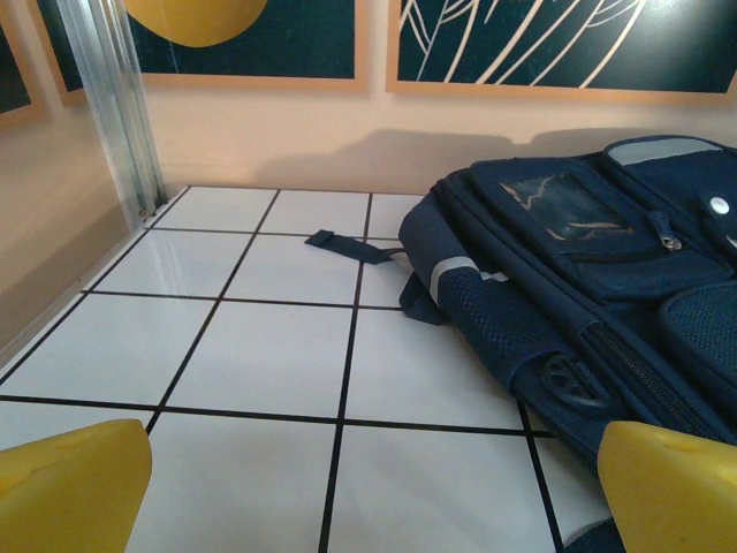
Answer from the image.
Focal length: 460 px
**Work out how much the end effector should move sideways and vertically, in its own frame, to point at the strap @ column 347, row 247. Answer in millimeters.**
left 20 / down 77

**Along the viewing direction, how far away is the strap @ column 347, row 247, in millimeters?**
391

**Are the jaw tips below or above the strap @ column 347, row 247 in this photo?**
below

